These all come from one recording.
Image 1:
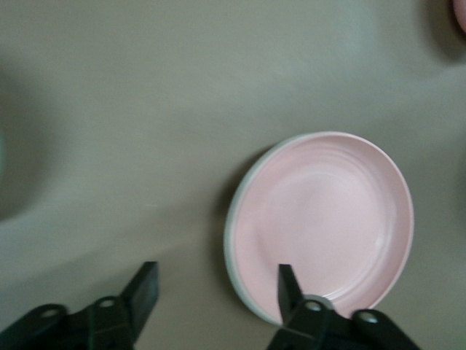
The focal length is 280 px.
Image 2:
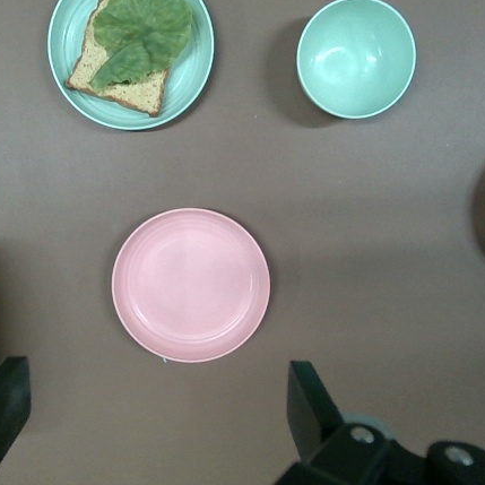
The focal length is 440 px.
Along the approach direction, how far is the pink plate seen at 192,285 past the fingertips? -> 0.401m.
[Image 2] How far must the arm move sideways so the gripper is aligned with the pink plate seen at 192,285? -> Right by 0.016m.
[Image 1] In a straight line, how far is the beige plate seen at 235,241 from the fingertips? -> 0.088m.
